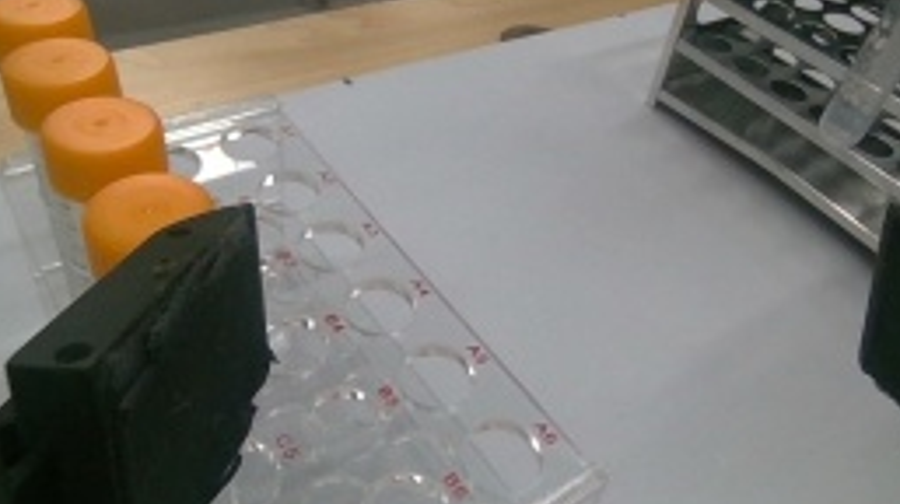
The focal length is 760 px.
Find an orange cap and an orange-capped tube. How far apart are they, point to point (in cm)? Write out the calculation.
Orange cap: at (145, 201), depth ≈ 12.3 cm
Orange-capped tube: at (29, 15), depth ≈ 16.0 cm
Offset in the image plane ≈ 5.8 cm
Depth offset = 16.0 - 12.3 = 3.7 cm
Distance = sqrt(offset in the image plane^2 + depth offset^2) = sqrt(5.8^2 + 3.7^2) = 6.9 cm
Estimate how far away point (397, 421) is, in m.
0.161
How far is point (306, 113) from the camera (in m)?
0.356
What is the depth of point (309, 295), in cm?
18.3
